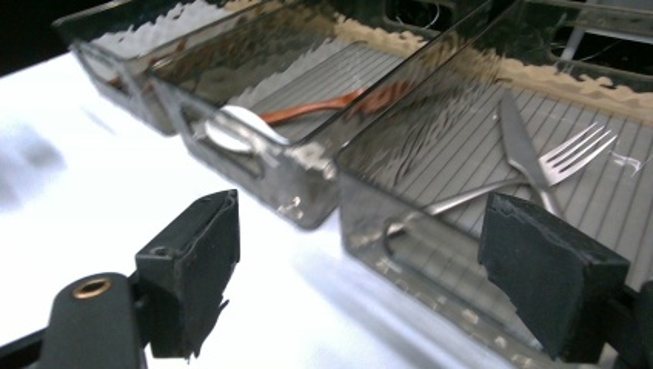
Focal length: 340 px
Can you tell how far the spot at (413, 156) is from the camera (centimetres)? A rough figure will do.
24 cm.

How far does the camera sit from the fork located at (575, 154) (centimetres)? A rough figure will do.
25 cm.

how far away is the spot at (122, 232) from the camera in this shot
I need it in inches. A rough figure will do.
9 in.

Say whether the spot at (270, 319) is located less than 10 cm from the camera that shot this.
No.

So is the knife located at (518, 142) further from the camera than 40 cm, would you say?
No.

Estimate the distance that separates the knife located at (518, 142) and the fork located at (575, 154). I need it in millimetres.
40 mm.

